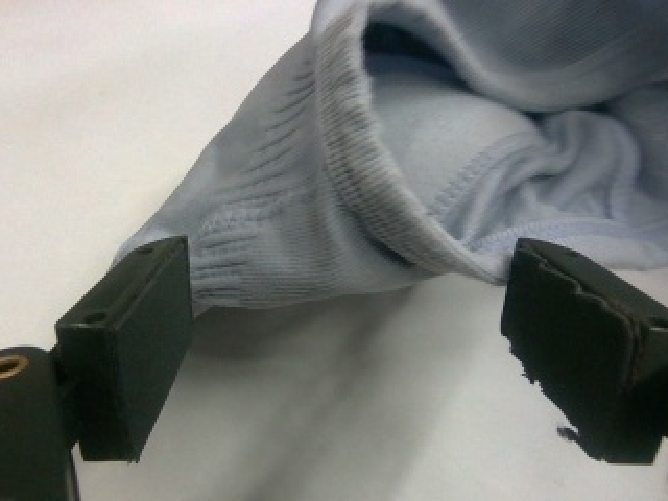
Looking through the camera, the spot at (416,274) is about 10.7 cm away.
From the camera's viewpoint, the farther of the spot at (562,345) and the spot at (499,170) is the spot at (499,170).
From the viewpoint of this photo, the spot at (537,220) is 13.4 cm away.
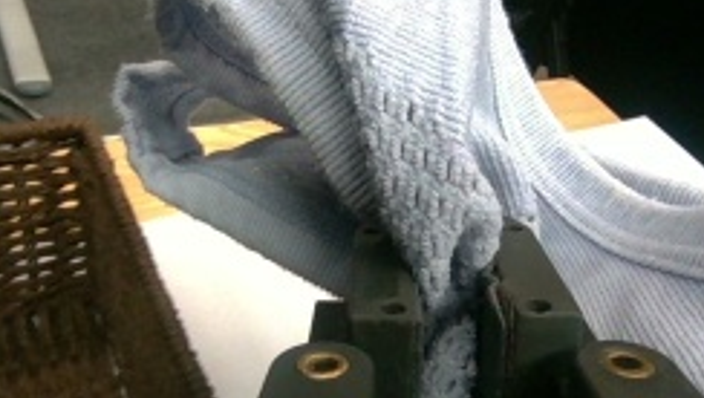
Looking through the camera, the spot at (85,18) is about 158.0 cm away.
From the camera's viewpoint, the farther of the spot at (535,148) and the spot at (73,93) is the spot at (73,93).
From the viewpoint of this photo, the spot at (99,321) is 32.4 cm away.
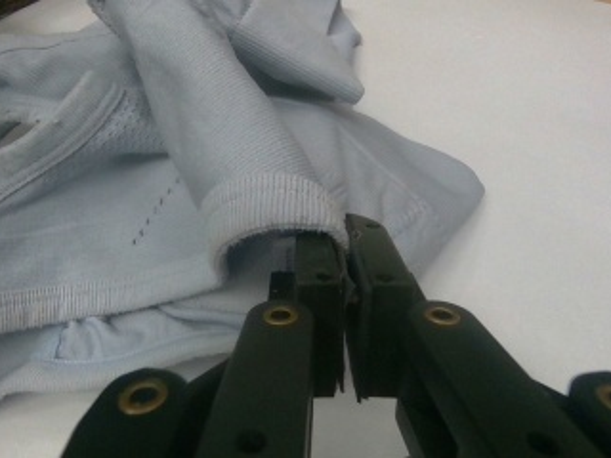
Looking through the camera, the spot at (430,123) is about 24.1 cm away.
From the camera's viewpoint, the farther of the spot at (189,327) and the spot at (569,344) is the spot at (569,344).
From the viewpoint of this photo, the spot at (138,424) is 5.1 cm away.
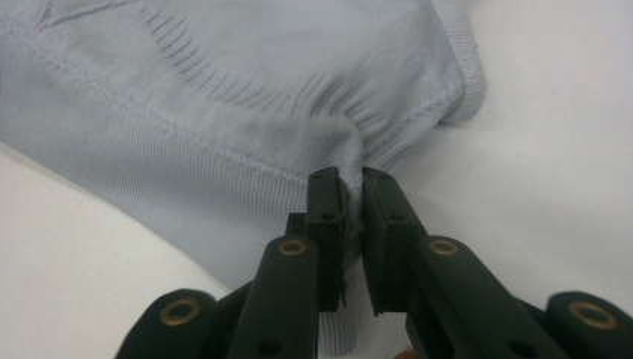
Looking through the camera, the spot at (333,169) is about 9.7 cm away.
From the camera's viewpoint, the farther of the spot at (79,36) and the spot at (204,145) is the spot at (79,36).
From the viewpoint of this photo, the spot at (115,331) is 12.7 cm away.
